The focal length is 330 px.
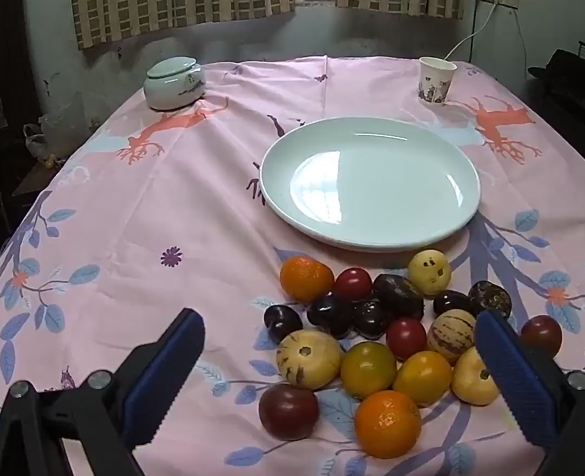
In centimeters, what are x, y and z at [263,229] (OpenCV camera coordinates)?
(-3.1, -0.9, 35.1)

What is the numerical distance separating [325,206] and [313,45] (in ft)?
3.394

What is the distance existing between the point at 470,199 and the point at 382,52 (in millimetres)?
1062

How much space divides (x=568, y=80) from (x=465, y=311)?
1305 mm

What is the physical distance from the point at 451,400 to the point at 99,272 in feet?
1.172

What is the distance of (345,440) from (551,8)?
1.664 metres

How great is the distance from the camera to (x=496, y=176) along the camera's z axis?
1.255 ft

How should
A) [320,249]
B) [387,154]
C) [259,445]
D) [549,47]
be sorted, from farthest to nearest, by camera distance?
[549,47] > [387,154] > [320,249] > [259,445]

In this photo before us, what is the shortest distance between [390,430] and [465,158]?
334 mm

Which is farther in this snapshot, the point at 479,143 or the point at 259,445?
the point at 479,143

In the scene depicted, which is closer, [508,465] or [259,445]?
[508,465]

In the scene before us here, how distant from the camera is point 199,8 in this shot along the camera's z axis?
942 millimetres

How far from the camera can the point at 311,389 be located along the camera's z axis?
214 millimetres

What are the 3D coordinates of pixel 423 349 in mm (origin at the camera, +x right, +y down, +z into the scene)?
(96, 85, 225)

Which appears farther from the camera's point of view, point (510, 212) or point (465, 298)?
point (510, 212)

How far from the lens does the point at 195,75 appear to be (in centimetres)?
59.9

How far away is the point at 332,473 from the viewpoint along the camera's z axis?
171 millimetres

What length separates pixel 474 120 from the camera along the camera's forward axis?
48.4 centimetres

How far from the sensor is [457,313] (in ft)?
0.715

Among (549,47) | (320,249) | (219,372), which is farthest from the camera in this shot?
(549,47)

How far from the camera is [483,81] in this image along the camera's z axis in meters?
0.612

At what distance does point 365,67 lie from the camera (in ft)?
2.260

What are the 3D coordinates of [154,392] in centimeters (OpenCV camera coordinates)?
(-3.8, 4.2, 7.8)
